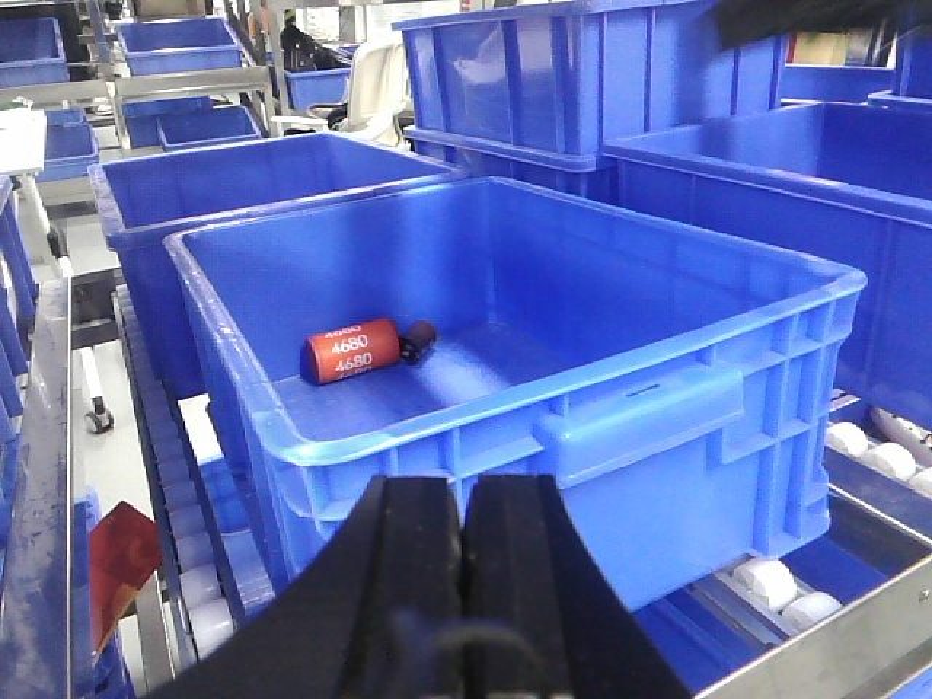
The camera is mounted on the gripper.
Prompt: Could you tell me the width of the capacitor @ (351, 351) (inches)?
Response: 1.8 inches

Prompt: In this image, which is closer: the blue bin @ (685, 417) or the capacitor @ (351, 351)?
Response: The blue bin

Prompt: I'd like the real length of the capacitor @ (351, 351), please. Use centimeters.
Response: 12.8 centimeters

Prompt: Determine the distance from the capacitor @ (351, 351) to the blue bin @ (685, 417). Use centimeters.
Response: 37.5 centimeters

